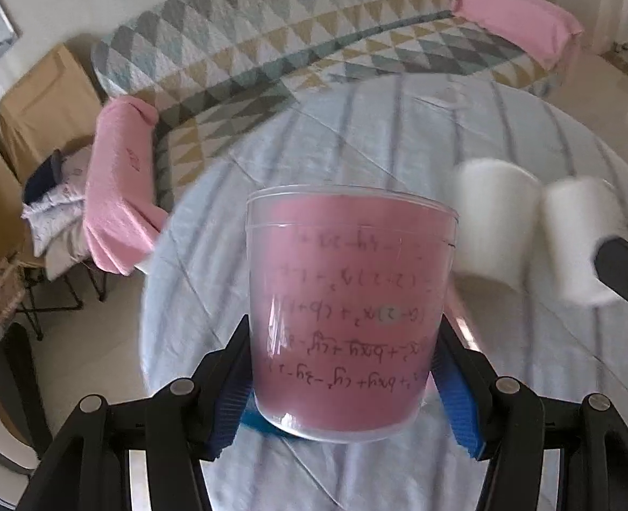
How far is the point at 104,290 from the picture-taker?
1.270 metres

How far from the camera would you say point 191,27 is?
89.4 centimetres

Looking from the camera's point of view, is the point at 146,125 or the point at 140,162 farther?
the point at 146,125

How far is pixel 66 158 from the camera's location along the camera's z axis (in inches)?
38.31

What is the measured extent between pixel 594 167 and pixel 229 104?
3.626 feet

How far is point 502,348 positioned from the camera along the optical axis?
0.213 m

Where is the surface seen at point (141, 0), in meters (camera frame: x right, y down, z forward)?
(-0.678, -0.928, 0.841)

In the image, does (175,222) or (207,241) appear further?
(175,222)

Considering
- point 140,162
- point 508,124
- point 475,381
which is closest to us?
point 475,381

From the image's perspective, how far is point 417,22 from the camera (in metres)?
1.105

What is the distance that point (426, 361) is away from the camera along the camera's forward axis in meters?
0.092

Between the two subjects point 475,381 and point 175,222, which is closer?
point 475,381

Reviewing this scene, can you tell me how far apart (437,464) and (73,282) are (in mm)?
1741

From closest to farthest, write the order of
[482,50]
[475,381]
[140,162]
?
[475,381]
[140,162]
[482,50]

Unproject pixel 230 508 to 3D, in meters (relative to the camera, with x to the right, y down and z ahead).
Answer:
(-0.070, 0.199, 0.199)

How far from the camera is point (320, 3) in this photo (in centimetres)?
97.0

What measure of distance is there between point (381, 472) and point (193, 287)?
227 mm

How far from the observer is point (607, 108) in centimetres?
114.0

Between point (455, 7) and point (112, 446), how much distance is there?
1.669 m

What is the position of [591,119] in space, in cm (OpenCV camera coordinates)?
(138.9, -67.2, 112.9)

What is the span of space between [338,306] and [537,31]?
136.8 centimetres

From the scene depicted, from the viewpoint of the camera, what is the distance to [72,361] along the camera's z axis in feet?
3.805
